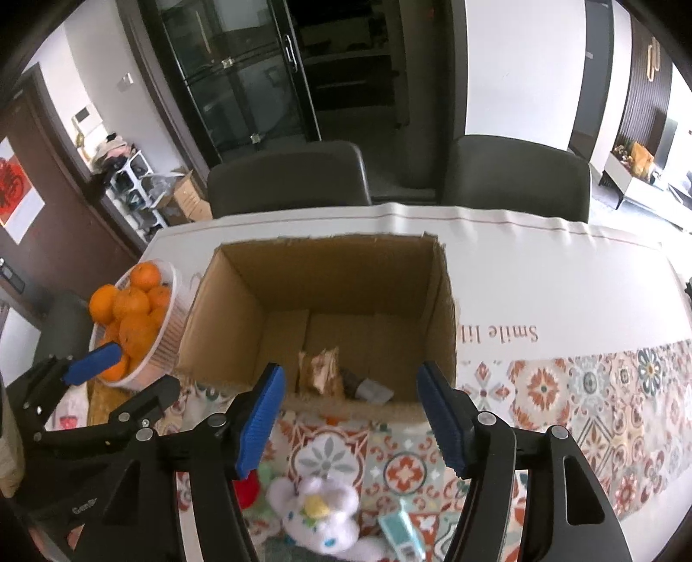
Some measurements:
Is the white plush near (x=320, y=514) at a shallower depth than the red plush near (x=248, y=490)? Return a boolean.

True

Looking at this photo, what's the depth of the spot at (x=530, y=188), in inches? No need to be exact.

17 in.

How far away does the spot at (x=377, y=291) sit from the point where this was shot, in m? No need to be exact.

0.31 m.

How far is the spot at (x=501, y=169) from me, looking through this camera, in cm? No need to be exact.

43 cm.

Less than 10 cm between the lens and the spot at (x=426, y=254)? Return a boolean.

False

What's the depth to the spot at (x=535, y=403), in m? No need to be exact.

0.26 m.

